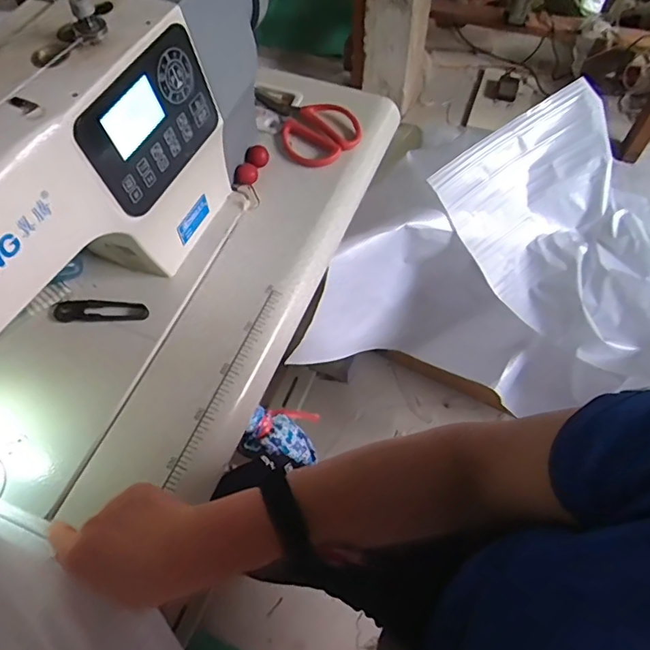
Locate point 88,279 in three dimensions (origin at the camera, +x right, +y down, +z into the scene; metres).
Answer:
(-0.263, -0.051, 0.565)

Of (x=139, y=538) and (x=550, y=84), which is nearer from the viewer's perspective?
(x=139, y=538)

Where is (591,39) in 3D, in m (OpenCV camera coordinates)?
(0.794, -0.851, 1.507)

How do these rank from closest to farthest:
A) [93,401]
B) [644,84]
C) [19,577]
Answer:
[19,577], [93,401], [644,84]

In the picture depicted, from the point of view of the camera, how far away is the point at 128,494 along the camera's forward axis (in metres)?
0.397

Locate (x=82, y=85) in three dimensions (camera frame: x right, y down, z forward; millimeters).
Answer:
(-181, -178, 376)

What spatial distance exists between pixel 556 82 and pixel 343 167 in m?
1.444

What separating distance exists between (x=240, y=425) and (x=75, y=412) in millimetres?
166

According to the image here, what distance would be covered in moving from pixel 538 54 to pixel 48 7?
5.475 ft

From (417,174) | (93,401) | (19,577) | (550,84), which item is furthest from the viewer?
(550,84)

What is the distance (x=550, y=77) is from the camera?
5.519ft

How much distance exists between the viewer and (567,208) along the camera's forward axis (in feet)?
2.565

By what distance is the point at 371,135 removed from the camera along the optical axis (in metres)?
0.659

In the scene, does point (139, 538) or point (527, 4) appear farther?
point (527, 4)

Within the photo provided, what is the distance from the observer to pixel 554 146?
762 millimetres

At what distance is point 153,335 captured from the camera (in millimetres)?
533

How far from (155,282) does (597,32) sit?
156.8 centimetres

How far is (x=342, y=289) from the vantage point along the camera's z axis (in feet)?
2.390

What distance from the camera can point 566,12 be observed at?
1.549m

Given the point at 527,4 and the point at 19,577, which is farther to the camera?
the point at 527,4

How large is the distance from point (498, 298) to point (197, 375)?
18.11 inches

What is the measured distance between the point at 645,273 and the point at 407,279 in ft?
1.111

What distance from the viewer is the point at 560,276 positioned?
29.48 inches
